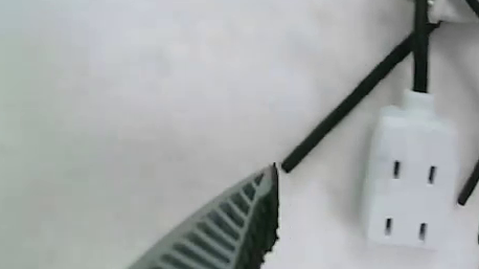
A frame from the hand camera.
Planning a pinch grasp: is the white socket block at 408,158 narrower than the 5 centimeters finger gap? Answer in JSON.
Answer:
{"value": true}
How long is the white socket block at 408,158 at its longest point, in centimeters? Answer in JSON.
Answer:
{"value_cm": 5}
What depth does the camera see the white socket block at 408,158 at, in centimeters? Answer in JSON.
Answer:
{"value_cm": 16}
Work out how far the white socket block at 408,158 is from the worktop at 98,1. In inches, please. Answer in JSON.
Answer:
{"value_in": 5}
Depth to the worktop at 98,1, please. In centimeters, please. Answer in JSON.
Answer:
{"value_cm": 17}
